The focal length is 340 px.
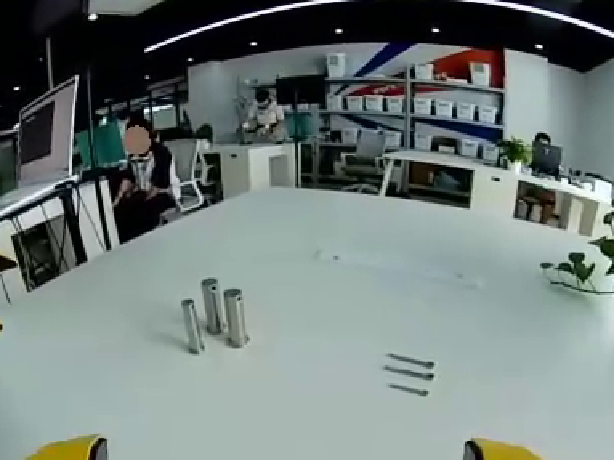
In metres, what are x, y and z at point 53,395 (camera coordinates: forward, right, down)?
(0.253, -0.268, 0.164)

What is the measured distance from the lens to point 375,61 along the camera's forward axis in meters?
5.19

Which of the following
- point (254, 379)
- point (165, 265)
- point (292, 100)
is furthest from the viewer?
point (292, 100)

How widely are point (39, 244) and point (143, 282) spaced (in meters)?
2.27

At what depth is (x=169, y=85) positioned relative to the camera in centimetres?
592.0

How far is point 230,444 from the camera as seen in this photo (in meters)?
0.23

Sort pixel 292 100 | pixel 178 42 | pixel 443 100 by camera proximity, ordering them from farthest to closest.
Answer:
pixel 178 42 > pixel 443 100 > pixel 292 100

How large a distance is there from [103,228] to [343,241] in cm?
170.8

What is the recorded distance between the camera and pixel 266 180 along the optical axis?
398.4 centimetres

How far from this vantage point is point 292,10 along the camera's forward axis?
4.64 meters

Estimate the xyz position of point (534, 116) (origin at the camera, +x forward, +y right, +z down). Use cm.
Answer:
(410.7, 345.0, -189.1)

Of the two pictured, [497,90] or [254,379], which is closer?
[254,379]

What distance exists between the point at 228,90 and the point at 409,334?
639.7cm

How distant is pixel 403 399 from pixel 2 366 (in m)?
0.49

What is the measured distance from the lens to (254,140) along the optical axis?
4.80 metres

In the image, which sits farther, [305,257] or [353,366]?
[305,257]

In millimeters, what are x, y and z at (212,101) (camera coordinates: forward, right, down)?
(5945, -1689, -2486)

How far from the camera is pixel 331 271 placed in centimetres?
55.5

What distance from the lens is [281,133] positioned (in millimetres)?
4572

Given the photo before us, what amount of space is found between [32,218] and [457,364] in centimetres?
215.3

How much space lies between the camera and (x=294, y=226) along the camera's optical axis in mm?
797

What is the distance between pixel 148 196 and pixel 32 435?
2.47 m

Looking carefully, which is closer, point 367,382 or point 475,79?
point 367,382
